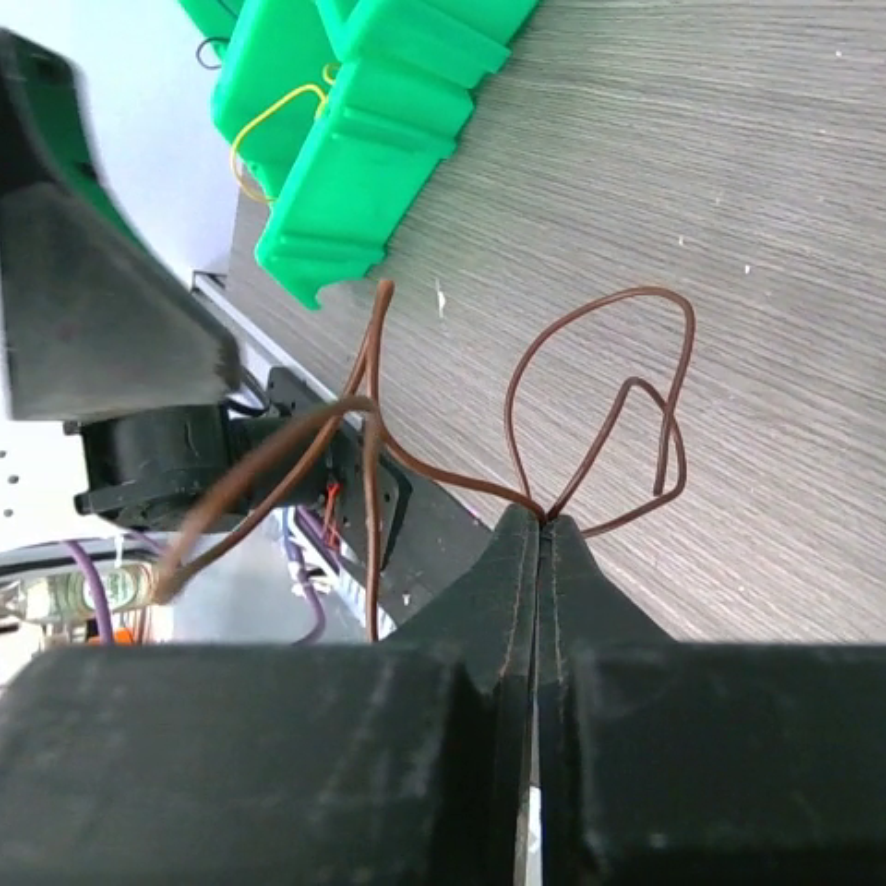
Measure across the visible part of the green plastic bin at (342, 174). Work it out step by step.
True span ~ 14.2 cm
Edge pixels: (232, 45), (439, 163)
Apparent span = sqrt((439 - 232)**2 + (163 - 45)**2) = 238 px
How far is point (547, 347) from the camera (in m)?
0.356
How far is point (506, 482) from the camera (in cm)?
38.2
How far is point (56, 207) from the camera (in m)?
0.168
